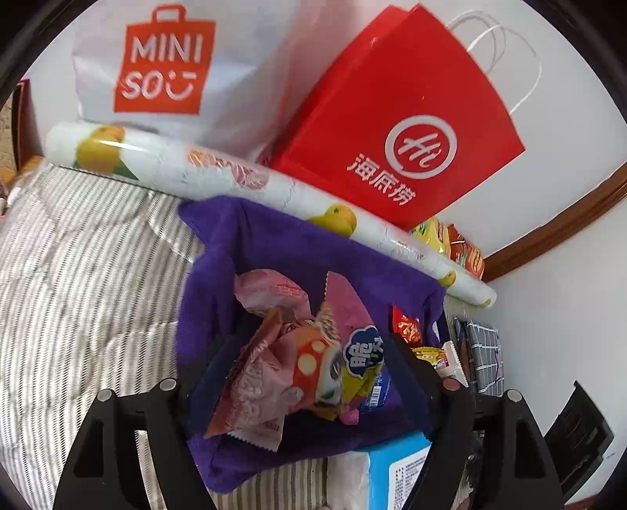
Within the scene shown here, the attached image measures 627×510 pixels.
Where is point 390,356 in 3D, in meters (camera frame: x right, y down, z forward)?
(0.038, 0.038, 0.101)

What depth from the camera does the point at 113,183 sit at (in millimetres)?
168

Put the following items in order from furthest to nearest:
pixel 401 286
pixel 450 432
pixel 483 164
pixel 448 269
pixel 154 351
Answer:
pixel 448 269 > pixel 401 286 > pixel 483 164 > pixel 154 351 > pixel 450 432

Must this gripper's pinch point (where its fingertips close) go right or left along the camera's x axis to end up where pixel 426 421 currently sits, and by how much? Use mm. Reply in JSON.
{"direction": "right", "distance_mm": 39}

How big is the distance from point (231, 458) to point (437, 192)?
0.343 metres

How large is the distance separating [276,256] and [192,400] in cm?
17.9

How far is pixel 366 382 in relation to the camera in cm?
15.5

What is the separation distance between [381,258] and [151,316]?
0.837ft

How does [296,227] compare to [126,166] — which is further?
[296,227]

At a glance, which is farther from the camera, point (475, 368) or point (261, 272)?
point (475, 368)

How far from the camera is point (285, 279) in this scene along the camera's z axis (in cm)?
20.0

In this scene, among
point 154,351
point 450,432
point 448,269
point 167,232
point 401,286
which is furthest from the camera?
point 448,269

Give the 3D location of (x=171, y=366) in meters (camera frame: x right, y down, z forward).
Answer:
(-0.101, 0.069, 0.147)

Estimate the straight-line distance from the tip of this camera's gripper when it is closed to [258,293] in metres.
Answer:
0.062

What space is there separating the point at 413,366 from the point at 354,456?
0.122m

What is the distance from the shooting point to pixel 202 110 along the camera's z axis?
0.152m

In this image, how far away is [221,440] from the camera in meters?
0.112

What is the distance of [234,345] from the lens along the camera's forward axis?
107 mm

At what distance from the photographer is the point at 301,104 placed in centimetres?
25.2

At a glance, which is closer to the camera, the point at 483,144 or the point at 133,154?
the point at 133,154

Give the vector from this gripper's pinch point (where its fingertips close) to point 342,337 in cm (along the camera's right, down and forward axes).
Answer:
(2.3, 0.8, 2.5)

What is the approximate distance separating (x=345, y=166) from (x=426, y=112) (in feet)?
0.365

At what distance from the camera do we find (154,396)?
62mm

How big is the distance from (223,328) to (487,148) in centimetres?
32.9

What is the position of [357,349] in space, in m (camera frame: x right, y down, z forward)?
(0.033, 0.052, 0.155)

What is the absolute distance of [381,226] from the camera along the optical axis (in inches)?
10.54

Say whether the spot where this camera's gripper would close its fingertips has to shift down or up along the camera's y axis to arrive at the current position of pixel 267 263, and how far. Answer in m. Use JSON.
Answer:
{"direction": "up", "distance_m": 0.044}
